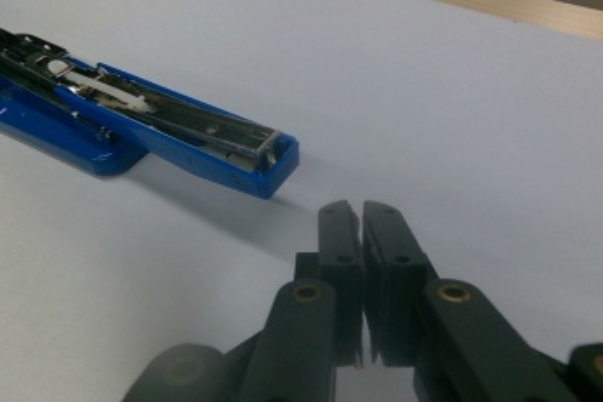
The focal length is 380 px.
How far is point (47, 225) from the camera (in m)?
0.159
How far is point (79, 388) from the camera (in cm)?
12.0
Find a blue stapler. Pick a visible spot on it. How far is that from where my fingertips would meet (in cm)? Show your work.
Where the fingertips would meet: pixel (352, 237), depth ≈ 11.2 cm
Blue stapler: pixel (91, 113), depth ≈ 16.2 cm
Ahead = object depth - fingertip depth = 16.2 - 11.2 = 5.0 cm
Right of the fingertips ≈ -10.9 cm
Down from the fingertips ≈ -5.0 cm
Total distance = √(ahead² + right² + down²) = √(5.0² + (-10.9)² + (-5.0)²) = 13.0 cm
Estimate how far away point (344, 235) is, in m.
0.084
